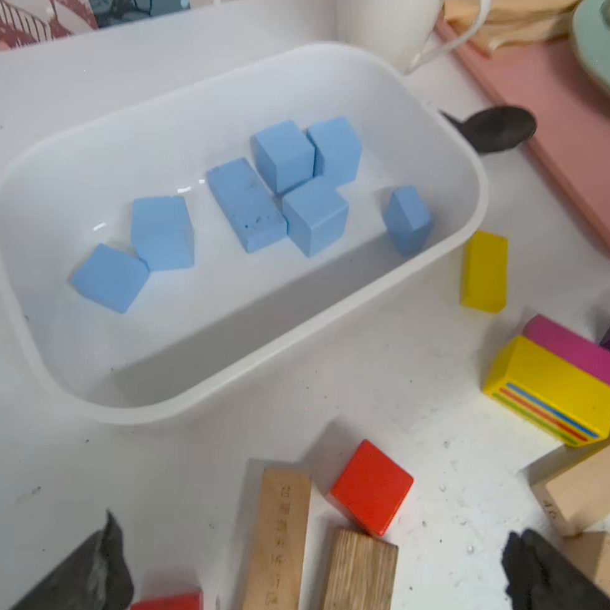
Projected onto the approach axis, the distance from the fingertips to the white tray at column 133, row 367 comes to 13.7 cm.
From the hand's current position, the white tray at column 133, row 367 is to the left.
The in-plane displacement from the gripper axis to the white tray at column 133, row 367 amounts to 10.1 cm left and 4.6 cm down.
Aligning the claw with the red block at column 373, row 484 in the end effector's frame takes 2.9 cm right and 6.7 cm down.
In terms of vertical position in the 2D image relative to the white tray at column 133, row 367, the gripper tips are further down.
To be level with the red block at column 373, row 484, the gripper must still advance 7.8 cm.
